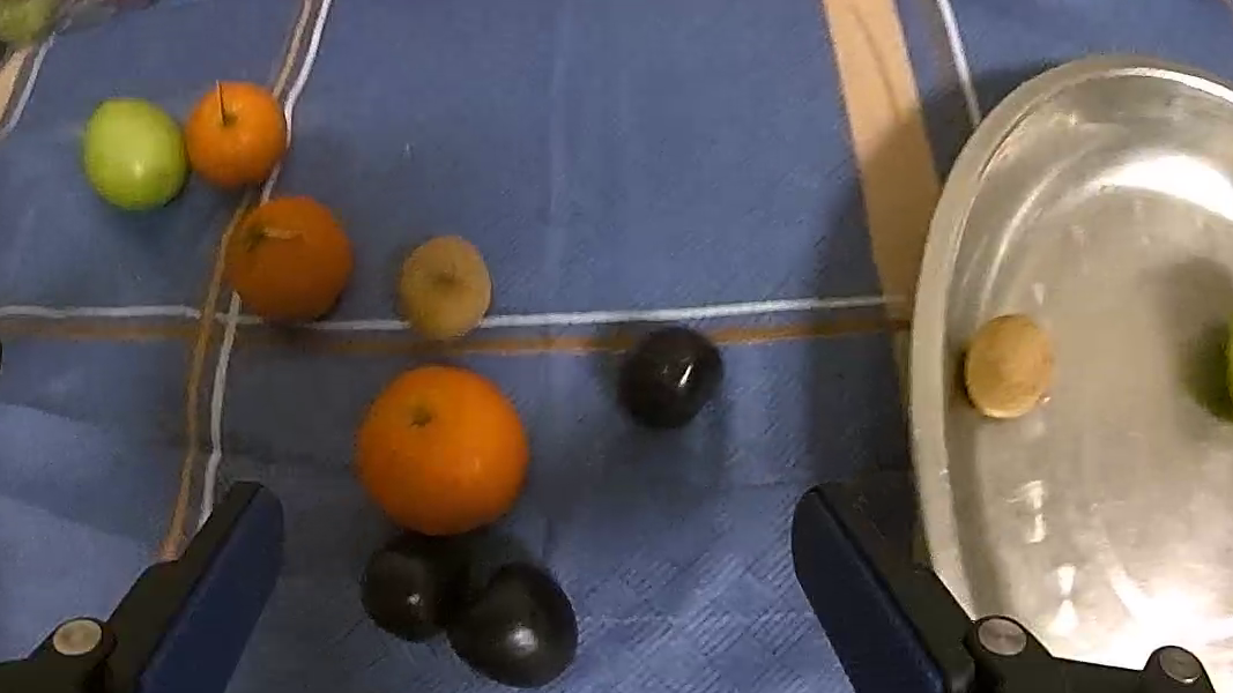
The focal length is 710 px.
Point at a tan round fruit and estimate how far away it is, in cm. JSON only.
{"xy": [443, 290], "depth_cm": 18.3}
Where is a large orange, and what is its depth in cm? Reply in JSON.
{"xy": [443, 452], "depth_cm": 15.0}
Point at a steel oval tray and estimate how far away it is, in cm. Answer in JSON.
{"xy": [1116, 207], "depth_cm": 16.7}
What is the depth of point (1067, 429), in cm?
14.8
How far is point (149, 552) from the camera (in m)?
0.183
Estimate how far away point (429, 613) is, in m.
0.149
